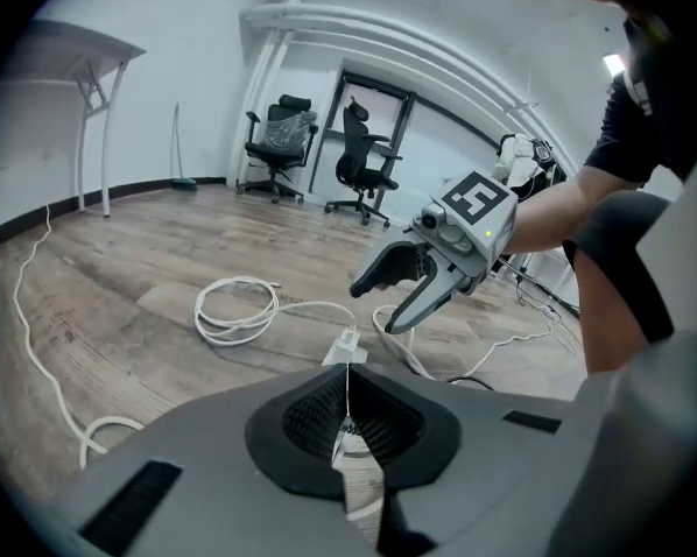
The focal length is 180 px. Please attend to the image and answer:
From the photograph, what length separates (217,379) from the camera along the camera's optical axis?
180mm

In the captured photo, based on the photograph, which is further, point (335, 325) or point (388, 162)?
point (388, 162)

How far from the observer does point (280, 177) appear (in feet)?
6.028

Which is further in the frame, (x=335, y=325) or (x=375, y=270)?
(x=335, y=325)

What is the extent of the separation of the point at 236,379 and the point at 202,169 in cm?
235.8

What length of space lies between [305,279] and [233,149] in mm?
2156

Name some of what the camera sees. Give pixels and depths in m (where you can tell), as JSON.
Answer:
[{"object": "loose white coil", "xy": [237, 312], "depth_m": 0.291}, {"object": "wood floor", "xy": [148, 260]}, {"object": "white table", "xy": [84, 56]}, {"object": "white power strip", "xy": [337, 358]}, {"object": "white charger", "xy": [350, 336]}]

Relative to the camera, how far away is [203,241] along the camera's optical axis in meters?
0.476

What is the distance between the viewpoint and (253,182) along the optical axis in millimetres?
1611

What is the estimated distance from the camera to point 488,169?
7.100 feet

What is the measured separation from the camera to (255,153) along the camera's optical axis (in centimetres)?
122.0

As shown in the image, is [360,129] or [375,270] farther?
[360,129]

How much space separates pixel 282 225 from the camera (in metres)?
0.869

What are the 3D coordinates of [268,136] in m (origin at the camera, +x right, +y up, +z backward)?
(-0.837, 1.497, -1.453)

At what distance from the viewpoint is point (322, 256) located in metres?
0.645

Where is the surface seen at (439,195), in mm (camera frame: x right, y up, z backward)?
(107, 97, -180)

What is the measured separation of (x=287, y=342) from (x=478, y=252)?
0.981 ft

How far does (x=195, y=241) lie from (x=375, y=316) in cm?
60.8
